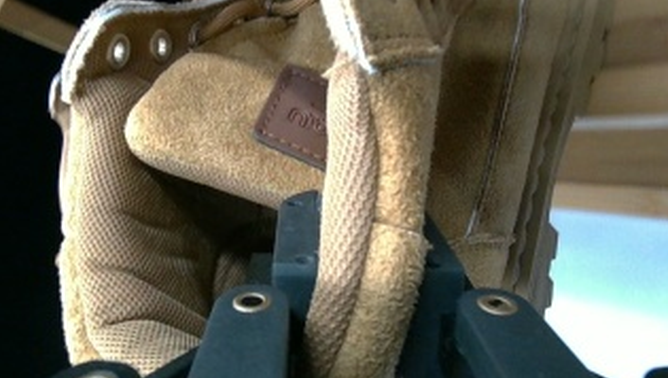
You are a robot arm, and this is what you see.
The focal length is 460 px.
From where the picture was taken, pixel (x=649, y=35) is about 178 mm away.
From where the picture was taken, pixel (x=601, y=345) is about 328 mm away.
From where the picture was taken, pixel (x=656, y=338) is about 308 mm away.
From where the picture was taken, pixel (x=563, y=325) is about 348 mm away.
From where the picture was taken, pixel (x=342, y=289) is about 74 mm away.
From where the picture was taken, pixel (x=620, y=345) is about 320 mm away.
